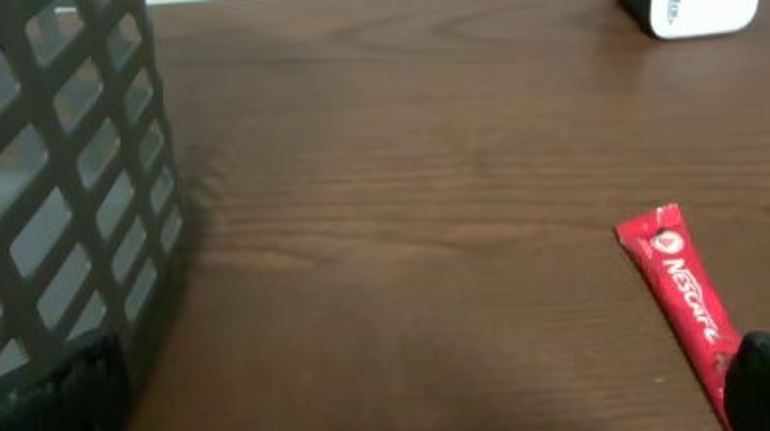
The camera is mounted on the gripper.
Determine if the end effector, advanced 130 mm along its pointing direction, would still be short of the red sachet at <654, 235>.
Answer: yes
Does reaching the red sachet at <654, 235> mean moving the hand left or right? Reply in plain English.
Answer: The side of the gripper that the red sachet at <654, 235> is on is the right.
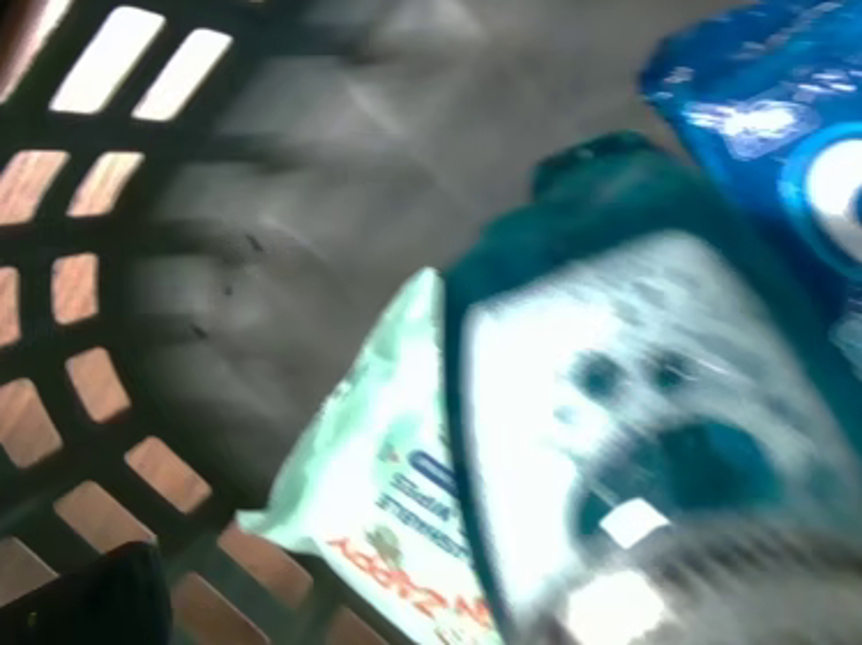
Determine if the end effector, advanced 60 mm along its pointing direction, would still be short of the blue Oreo packet at <805, 90>.
Answer: yes
Does reaching the blue Oreo packet at <805, 90> mean moving the hand left or right? Reply in plain English.
Answer: The side of the gripper that the blue Oreo packet at <805, 90> is on is the right.
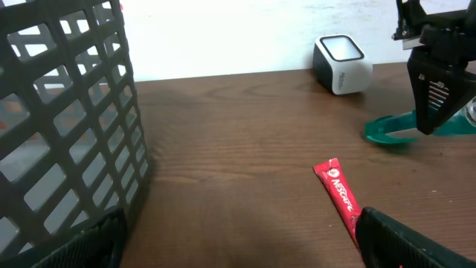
Determine if the end effector, advanced 100 mm along its pointing direction, would still be short of the red sachet at <328, 170>.
Answer: yes
Does reaching the red sachet at <328, 170> mean moving the hand left or right? Reply in plain English.
Answer: The side of the gripper that the red sachet at <328, 170> is on is the right.
